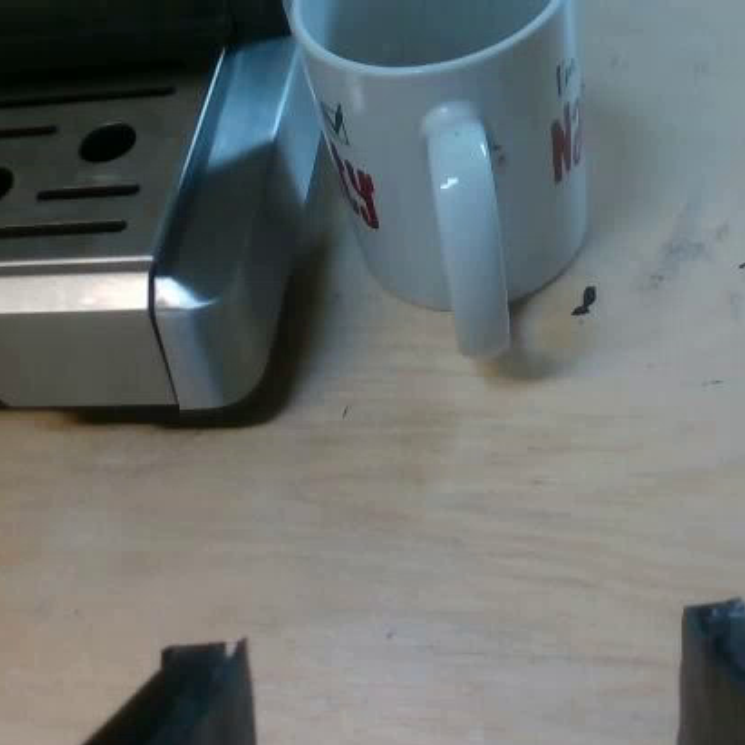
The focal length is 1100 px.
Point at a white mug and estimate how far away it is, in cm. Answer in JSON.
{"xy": [454, 154], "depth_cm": 29.1}
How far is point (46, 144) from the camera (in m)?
0.360
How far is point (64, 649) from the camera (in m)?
0.314
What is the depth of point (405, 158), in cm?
31.4
